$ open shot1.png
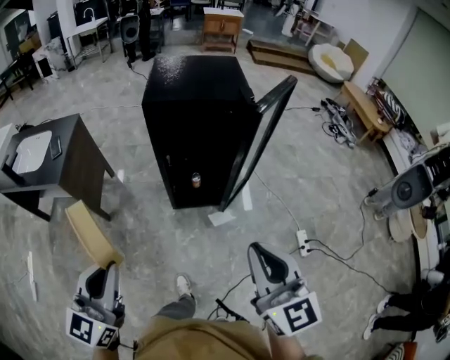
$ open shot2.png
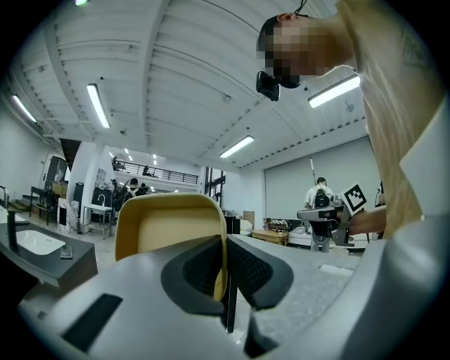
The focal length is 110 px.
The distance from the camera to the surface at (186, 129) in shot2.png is 2.86 m.
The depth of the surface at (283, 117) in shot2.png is 2.23 m.
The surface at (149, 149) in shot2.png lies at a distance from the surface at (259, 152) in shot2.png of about 4.26 m.
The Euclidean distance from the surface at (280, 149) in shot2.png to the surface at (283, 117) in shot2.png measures 1.72 m.
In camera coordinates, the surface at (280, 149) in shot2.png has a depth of 3.76 m.
